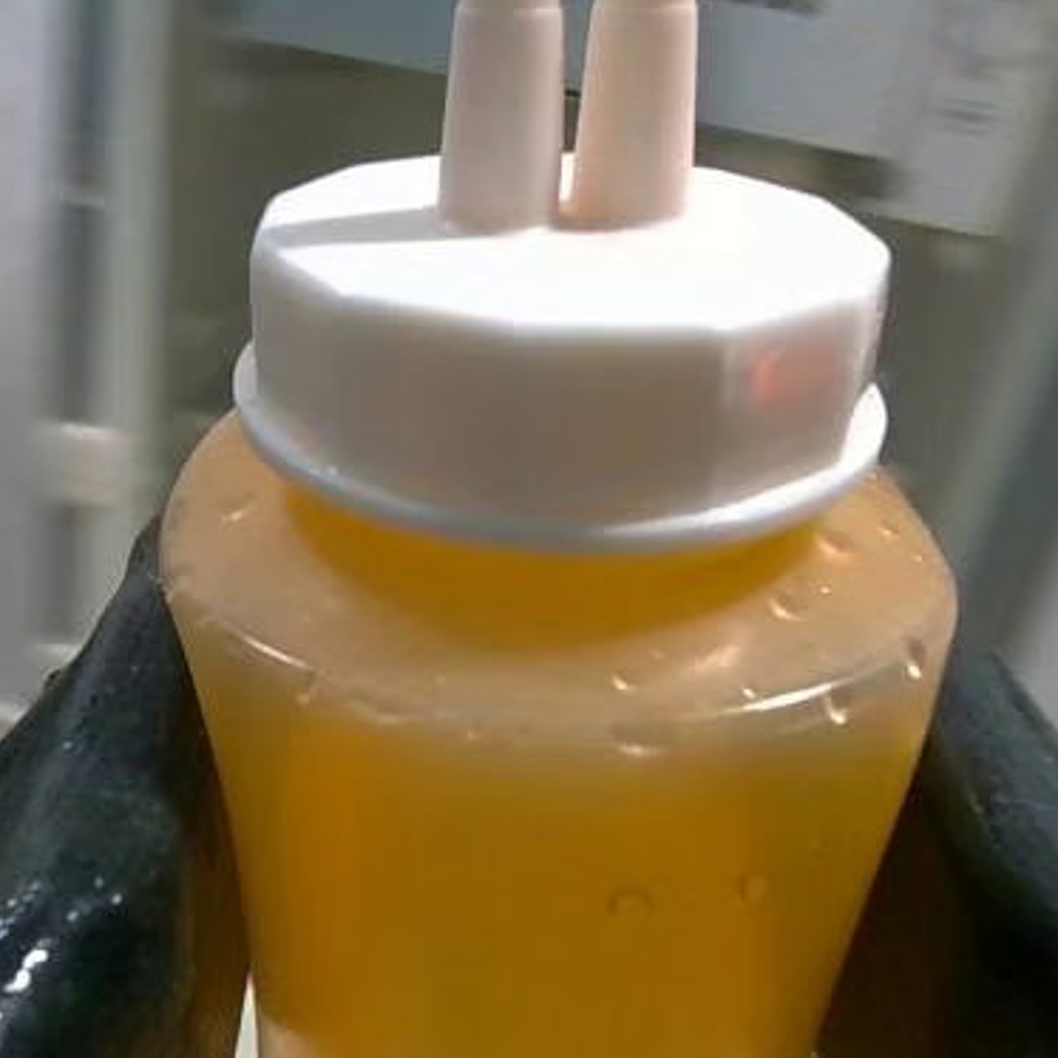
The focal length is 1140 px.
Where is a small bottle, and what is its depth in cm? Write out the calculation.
Position in the image: (565, 605)
Endpoints: (169, 585), (871, 466)
Apparent span = √((871 − 169)² + (585 − 466)²) = 712 px
Real span ≈ 3.9 cm
Depth = focal length × real span / apparent span = 1140 × 3.9 / 712 = 6.2 cm
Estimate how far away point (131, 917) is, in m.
0.055
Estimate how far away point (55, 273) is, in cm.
54.4
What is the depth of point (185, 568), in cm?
6.5
